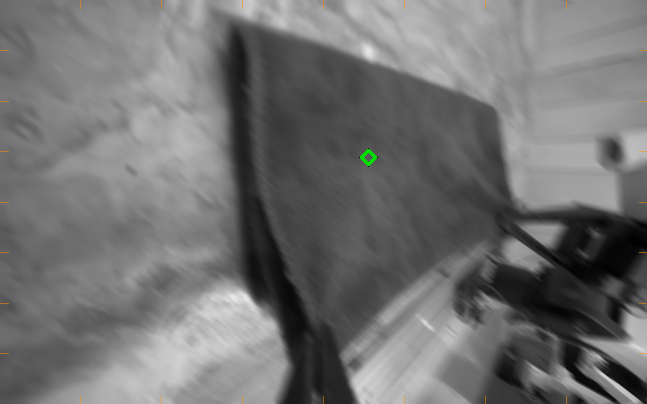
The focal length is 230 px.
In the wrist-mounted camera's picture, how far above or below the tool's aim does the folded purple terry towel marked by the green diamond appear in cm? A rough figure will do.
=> Up: 5 cm.
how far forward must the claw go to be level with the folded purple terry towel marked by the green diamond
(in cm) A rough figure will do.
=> 9 cm.
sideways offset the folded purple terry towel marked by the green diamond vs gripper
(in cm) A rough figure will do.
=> Right: 4 cm.
